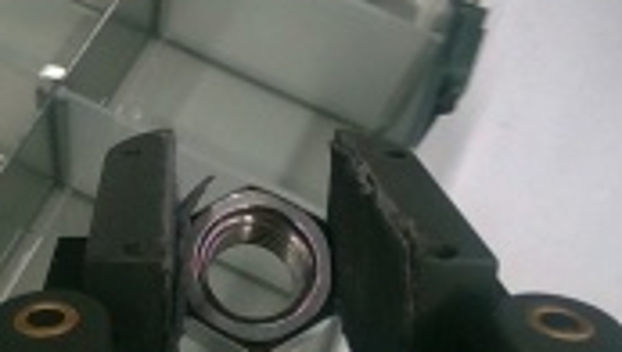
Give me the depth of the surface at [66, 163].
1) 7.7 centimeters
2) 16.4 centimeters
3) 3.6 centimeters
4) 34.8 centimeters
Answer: 2)
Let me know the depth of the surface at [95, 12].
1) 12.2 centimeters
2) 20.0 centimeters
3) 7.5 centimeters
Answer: 2)
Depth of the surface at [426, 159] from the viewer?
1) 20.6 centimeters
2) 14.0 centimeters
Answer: 1)
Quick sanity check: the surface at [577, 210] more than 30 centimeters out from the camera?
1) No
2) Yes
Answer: 1)
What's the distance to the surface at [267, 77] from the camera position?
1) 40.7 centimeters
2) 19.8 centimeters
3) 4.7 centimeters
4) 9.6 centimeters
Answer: 2)
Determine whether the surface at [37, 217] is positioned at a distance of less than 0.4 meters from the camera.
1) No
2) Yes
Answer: 2)
